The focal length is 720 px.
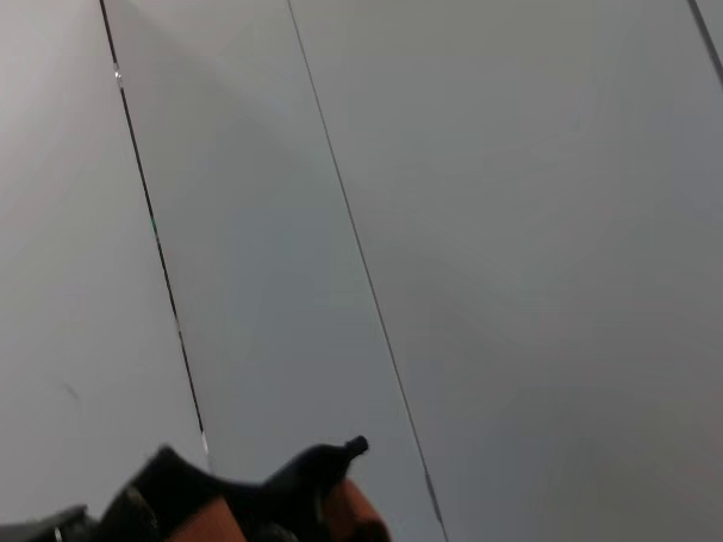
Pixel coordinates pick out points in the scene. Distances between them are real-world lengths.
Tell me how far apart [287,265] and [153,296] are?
253 millimetres

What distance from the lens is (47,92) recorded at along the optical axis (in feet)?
3.22

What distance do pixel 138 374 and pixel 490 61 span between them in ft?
2.02

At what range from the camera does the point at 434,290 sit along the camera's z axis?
2.288 ft

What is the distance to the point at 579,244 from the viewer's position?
57.7cm

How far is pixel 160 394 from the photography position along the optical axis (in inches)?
38.06

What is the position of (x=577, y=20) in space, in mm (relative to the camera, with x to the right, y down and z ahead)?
(166, -193, 557)

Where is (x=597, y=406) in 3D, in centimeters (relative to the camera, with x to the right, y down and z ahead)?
(19.1, 11.0, 58.5)

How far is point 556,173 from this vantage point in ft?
1.91

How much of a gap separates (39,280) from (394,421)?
49.0cm

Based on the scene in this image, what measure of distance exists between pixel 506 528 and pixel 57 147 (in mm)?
737

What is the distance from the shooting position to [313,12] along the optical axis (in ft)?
2.52

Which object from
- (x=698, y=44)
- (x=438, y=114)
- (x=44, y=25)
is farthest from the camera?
(x=44, y=25)

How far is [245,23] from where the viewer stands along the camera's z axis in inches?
33.58

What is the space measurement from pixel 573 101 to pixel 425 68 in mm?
157

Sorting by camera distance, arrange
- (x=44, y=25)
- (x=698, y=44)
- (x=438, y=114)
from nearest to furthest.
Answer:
(x=698, y=44) → (x=438, y=114) → (x=44, y=25)

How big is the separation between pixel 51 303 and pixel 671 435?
0.73m

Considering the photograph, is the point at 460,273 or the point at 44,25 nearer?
the point at 460,273

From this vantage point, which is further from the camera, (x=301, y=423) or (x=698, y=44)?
(x=301, y=423)

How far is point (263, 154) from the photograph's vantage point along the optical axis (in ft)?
2.79

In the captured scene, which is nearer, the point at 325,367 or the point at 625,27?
the point at 625,27

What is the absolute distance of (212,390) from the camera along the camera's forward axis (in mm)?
972

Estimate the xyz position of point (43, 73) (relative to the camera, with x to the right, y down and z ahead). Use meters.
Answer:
(-0.427, -0.266, 0.986)
